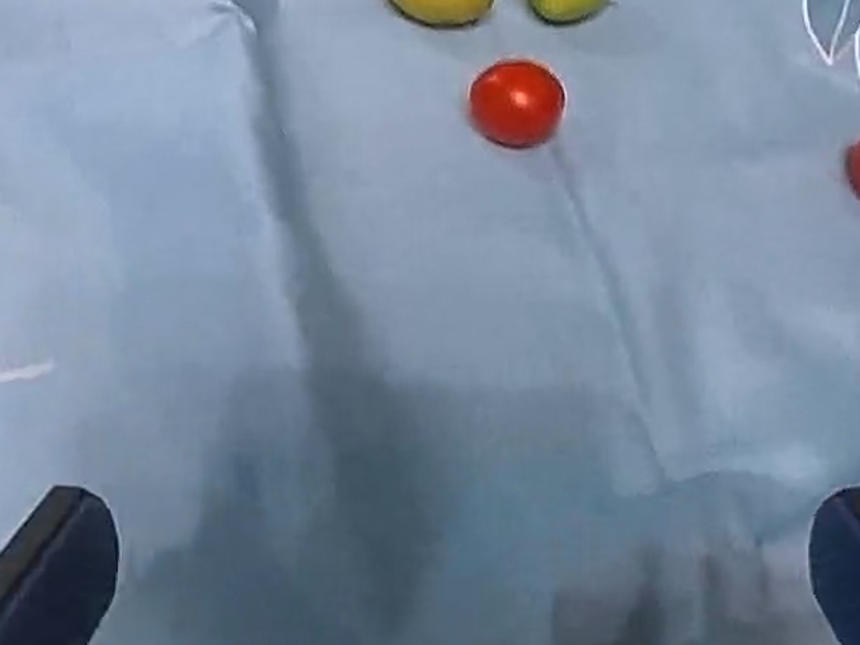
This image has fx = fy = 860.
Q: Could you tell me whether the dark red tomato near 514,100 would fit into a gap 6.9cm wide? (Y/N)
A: Y
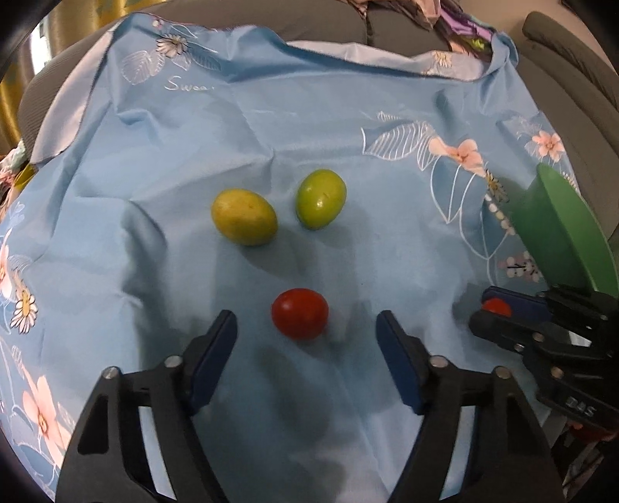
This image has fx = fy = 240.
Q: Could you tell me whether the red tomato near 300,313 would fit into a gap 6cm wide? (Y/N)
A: Y
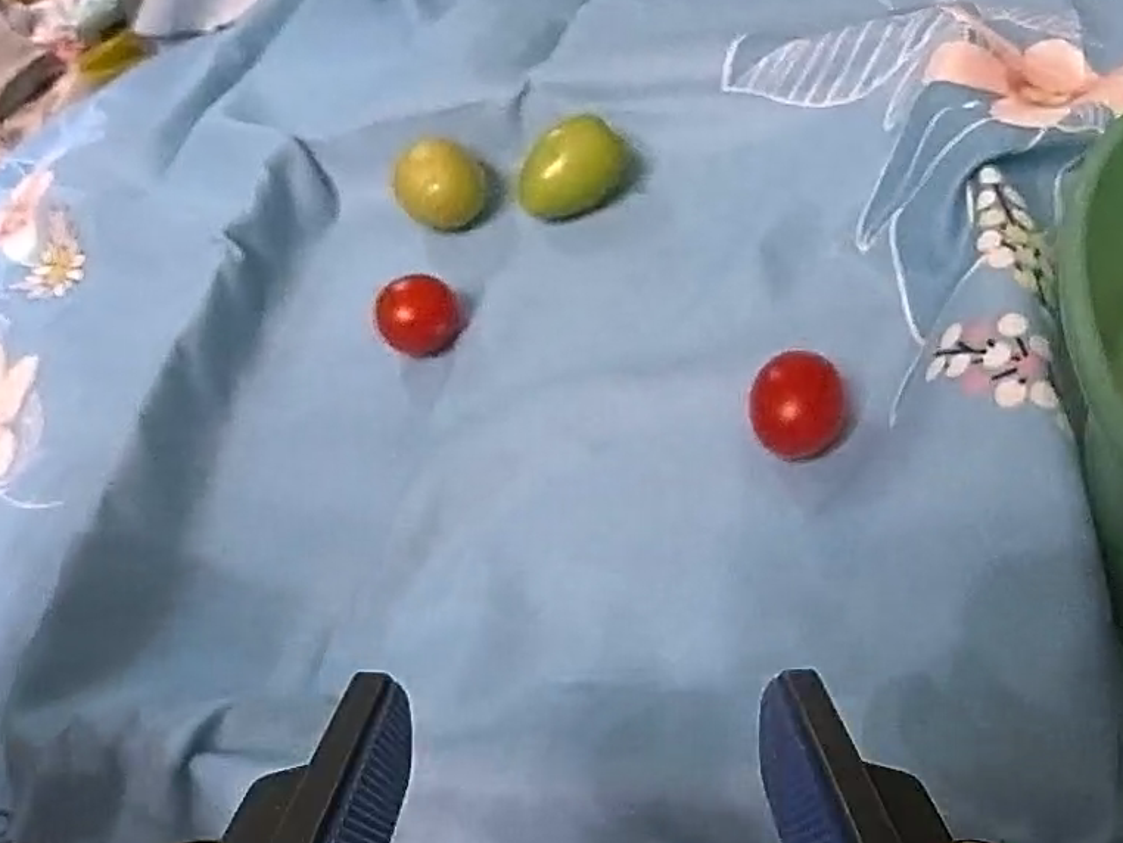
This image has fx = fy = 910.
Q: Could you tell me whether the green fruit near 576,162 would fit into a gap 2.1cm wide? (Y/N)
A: N
